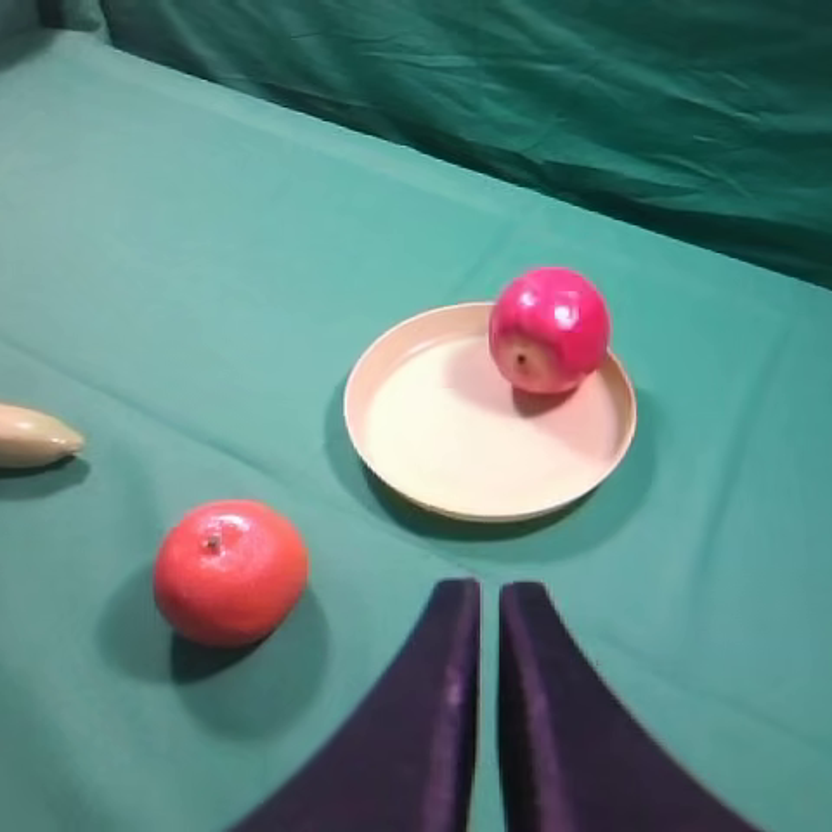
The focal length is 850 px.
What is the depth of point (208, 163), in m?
0.731
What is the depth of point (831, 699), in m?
0.440
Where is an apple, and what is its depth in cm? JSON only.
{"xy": [550, 331], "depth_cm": 49.4}
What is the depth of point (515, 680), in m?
0.092
